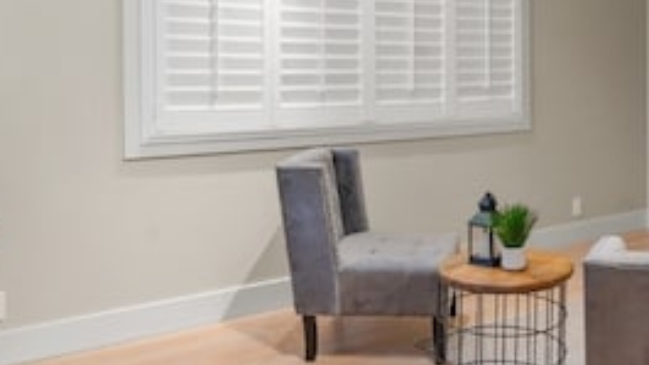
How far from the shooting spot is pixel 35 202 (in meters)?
3.37

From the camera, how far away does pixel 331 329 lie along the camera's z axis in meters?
3.58

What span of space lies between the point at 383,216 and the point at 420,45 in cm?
99

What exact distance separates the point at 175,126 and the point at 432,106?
1.44 metres

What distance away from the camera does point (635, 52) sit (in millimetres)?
4897

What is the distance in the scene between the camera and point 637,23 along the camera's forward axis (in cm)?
487

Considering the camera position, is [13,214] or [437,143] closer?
[13,214]

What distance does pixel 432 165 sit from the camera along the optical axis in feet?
13.9

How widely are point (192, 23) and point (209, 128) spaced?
19.4 inches

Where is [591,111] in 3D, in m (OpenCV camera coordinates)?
(1.84, -0.48, 4.77)

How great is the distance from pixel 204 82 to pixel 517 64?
1.97 m

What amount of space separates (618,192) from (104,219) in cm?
334

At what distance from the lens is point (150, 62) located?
3452mm

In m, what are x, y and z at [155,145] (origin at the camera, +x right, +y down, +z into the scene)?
(-0.72, -0.18, 3.53)

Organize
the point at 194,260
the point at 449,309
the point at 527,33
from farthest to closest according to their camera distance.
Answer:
the point at 527,33 > the point at 194,260 > the point at 449,309

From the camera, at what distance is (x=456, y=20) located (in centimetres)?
418

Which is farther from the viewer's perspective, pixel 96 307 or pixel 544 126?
pixel 544 126

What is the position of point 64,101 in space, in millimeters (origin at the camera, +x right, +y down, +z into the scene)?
(-1050, -361, 3368)

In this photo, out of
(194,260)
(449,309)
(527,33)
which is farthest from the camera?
(527,33)

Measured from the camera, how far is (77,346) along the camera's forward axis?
11.5 ft

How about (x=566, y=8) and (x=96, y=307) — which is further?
(x=566, y=8)

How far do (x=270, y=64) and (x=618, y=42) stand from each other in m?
2.61

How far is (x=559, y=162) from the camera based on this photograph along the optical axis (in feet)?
15.4
